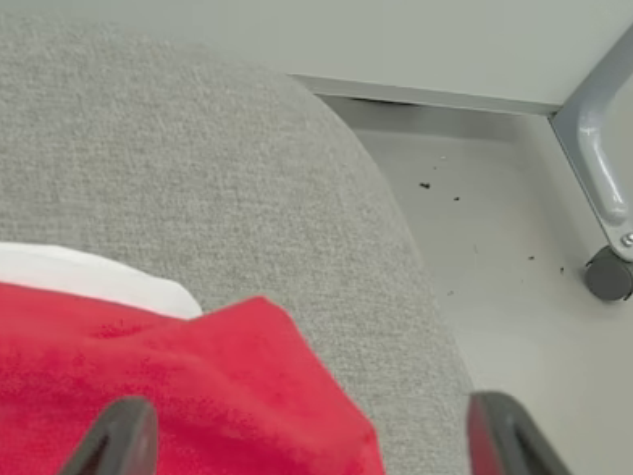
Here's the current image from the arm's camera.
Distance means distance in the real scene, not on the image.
**distance from the spot at 71,197 to the spot at 39,46?**
2.6 inches

**Tell me the distance from the camera to the spot at 39,46.**
10.5 inches

**What's the spatial distance between the spot at 425,458 and the spot at 192,205?**
4.1 inches

**Between the spot at 71,197 and the spot at 359,260, what's closest to the camera?**
The spot at 71,197

**Which one is deeper in the image, the spot at 113,42 or the spot at 425,458?**
The spot at 113,42

**Need depth of the spot at 50,183 from the camera.**
9.0 inches

